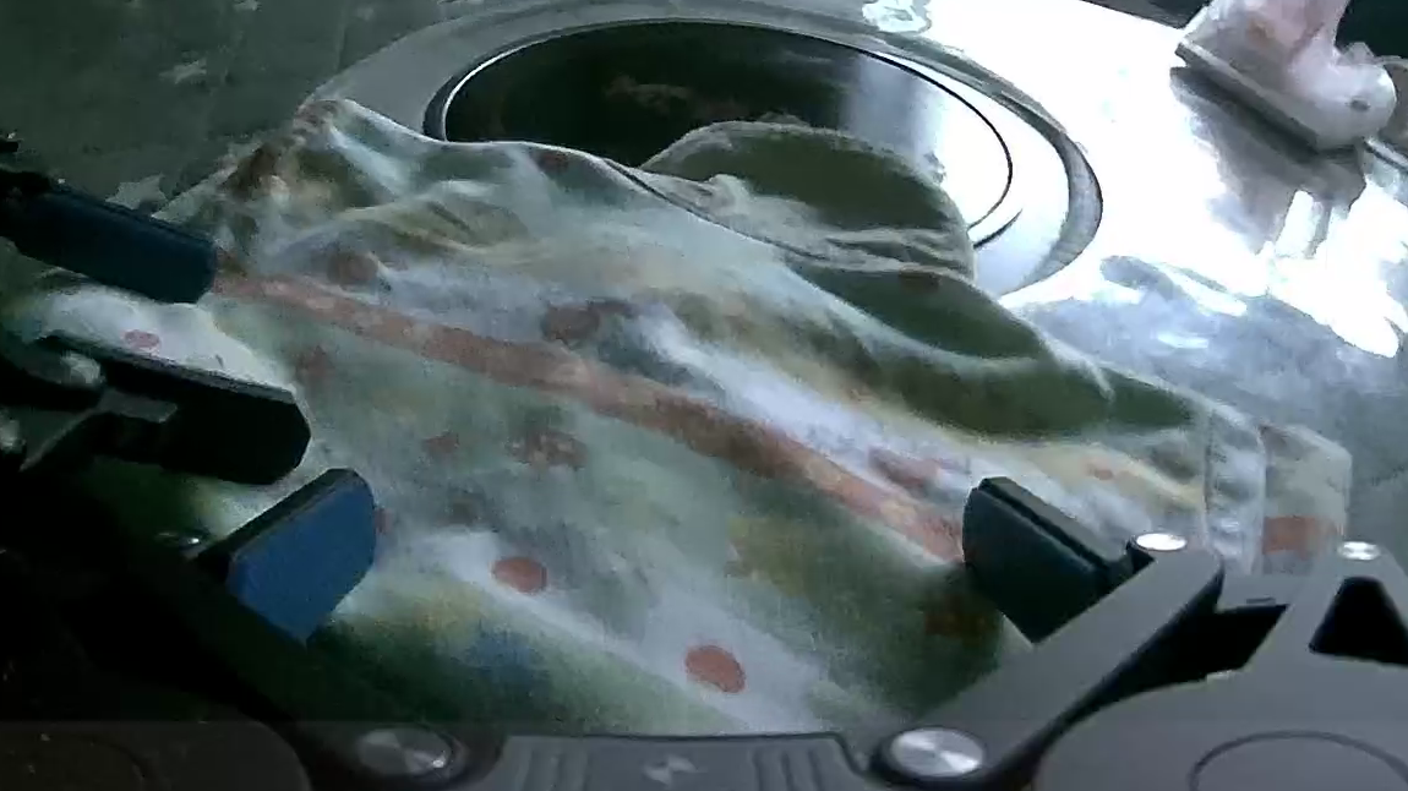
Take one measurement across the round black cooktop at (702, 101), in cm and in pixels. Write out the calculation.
Physical size ~ 23.5 cm
Opposite edges: (488, 60), (1015, 161)
Apparent size = sqrt((1015 - 488)**2 + (161 - 60)**2) = 537 px
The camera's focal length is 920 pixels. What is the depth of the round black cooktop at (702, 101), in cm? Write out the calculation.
Distance from the camera = focal length * physical size / apparent size = 920 * 23.5 / 537 = 40.3 cm
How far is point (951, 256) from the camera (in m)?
0.241
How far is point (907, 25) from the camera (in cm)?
48.7
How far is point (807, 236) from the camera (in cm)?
25.0
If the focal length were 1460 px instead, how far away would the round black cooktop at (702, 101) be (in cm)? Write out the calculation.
Distance from the camera = focal length * physical size / apparent size = 1460 * 23.5 / 537 = 63.9 cm
